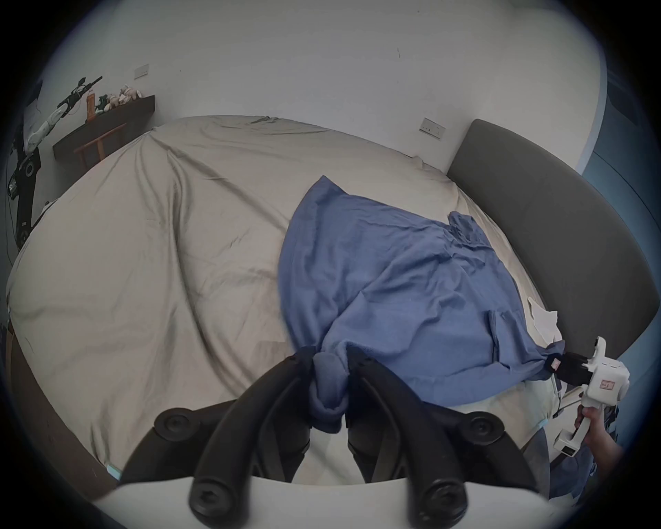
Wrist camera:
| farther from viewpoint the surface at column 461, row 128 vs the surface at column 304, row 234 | the surface at column 461, row 128 |
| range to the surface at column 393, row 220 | 450 millimeters |
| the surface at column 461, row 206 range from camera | 711 millimeters |
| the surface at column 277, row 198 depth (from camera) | 392 millimeters |
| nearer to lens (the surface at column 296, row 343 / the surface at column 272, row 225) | the surface at column 296, row 343 |
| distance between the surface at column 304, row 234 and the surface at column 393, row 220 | 237 millimeters |
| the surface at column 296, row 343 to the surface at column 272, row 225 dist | 212 millimeters |
